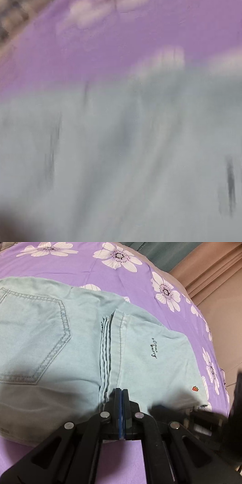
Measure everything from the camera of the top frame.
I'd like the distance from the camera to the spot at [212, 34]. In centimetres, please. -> 28.4 centimetres from the camera.
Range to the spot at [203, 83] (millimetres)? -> The spot at [203, 83] sits about 213 millimetres away.
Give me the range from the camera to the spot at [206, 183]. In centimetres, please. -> 15.2 centimetres.
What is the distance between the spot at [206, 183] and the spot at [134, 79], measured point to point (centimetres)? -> roughly 13.1 centimetres
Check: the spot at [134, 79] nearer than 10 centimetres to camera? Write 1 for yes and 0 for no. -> 0
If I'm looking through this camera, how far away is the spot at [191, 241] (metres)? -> That's 0.130 metres.
